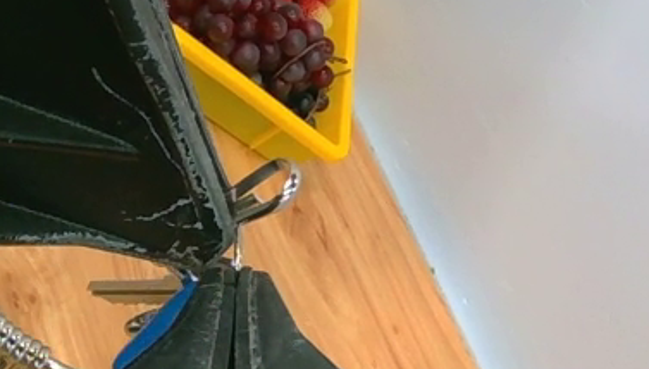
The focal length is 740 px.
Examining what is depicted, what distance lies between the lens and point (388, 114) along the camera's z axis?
785mm

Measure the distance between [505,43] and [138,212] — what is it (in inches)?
24.77

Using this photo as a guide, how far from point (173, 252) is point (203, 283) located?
13 mm

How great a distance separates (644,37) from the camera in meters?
0.655

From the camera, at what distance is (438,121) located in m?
0.758

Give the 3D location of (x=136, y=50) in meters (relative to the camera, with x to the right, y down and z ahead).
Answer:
(-0.027, -0.019, 0.103)

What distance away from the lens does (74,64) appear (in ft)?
0.343

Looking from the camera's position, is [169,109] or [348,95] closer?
[169,109]

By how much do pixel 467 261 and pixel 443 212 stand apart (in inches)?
2.12

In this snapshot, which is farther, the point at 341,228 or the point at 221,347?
the point at 341,228

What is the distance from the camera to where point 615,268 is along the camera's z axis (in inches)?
27.45

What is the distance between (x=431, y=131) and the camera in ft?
2.508

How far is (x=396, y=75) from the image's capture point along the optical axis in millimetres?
773

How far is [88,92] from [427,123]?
2.202 ft

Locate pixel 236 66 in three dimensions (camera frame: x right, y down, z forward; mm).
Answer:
(-68, -89, 557)

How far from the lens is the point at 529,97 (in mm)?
710

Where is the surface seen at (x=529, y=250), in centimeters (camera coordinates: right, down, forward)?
(19.3, 6.4, 73.5)

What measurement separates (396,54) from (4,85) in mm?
685

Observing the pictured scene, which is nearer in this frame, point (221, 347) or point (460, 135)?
point (221, 347)

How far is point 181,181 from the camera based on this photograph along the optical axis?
0.128 metres

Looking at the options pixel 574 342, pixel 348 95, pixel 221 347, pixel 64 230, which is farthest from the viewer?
pixel 574 342

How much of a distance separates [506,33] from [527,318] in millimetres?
273

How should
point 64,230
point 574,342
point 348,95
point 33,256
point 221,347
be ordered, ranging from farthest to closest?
1. point 574,342
2. point 348,95
3. point 33,256
4. point 64,230
5. point 221,347
